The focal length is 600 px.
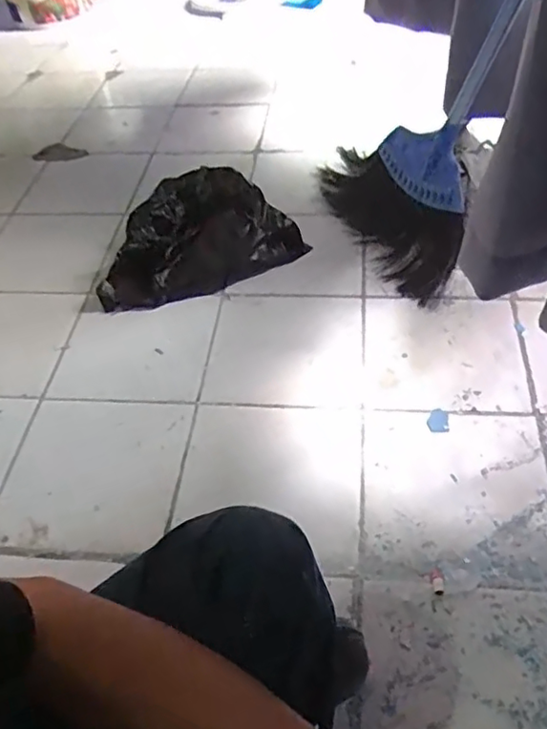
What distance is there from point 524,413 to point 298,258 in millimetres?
401

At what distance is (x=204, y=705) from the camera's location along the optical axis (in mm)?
327

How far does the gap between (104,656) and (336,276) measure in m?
0.655

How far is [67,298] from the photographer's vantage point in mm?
889

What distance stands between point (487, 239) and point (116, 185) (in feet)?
2.499

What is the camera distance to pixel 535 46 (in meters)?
0.420

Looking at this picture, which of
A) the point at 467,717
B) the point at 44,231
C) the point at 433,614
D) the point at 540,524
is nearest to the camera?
the point at 467,717

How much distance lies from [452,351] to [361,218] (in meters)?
0.283

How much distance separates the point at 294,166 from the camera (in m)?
1.081

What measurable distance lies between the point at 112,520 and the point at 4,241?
57.0 cm

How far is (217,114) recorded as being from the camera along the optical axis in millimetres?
1334

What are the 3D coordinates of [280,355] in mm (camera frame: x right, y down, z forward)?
(9, -12, 804)

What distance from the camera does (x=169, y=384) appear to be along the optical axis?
2.496 ft

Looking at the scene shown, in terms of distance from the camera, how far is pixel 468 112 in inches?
31.47

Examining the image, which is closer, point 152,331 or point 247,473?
point 247,473

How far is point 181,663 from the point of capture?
33.2 centimetres

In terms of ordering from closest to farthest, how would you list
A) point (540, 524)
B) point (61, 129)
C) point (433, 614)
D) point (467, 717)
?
1. point (467, 717)
2. point (433, 614)
3. point (540, 524)
4. point (61, 129)

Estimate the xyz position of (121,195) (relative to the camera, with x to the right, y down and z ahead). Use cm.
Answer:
(-27.0, -30.1, 108.1)

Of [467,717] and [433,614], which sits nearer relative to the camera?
[467,717]

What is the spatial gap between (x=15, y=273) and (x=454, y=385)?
0.674m

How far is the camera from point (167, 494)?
63.7 cm

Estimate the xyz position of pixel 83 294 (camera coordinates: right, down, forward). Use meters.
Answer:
(-0.277, -0.102, 0.884)
